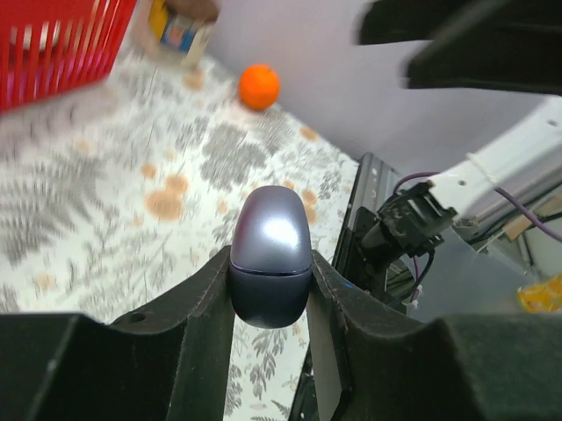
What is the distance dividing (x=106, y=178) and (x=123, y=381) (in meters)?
0.406

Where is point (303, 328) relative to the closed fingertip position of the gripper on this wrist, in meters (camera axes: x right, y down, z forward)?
(0.037, 0.120, 0.265)

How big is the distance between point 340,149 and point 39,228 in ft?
1.972

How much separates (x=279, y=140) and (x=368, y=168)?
21.1 centimetres

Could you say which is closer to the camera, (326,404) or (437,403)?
(437,403)

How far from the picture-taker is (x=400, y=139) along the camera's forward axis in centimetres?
71.7

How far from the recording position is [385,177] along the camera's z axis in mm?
730

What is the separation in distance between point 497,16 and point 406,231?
35.9 cm

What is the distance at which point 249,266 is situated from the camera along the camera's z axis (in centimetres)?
10.9

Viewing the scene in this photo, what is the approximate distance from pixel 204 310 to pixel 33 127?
43.0 centimetres

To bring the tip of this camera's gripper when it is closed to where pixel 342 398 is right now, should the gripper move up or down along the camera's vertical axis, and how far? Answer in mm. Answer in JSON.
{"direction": "down", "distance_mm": 20}

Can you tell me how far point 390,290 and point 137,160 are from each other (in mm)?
411

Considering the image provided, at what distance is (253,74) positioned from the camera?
605 mm

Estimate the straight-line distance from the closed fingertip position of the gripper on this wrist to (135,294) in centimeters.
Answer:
24.5

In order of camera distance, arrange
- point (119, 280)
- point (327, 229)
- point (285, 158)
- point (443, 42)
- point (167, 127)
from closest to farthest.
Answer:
point (443, 42), point (119, 280), point (167, 127), point (327, 229), point (285, 158)

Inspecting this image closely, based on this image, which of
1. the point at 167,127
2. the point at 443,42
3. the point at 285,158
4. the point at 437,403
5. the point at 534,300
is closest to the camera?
the point at 437,403

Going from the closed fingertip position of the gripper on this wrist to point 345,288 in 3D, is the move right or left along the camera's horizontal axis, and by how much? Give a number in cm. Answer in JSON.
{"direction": "right", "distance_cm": 2.1}

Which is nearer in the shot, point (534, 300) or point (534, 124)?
point (534, 124)

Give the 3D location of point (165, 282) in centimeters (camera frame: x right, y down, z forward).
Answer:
(-11.5, 7.3, 36.5)

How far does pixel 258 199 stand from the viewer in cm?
13.5

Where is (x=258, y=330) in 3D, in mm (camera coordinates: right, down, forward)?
(-17, 130, 385)

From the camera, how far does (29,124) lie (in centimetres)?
39.7

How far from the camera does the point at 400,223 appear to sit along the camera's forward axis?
0.457m

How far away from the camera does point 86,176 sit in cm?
39.3

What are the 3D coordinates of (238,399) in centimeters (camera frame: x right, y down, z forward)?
(-3.4, 17.9, 33.0)

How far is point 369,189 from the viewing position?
67.2cm

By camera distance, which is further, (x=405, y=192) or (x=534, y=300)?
(x=534, y=300)
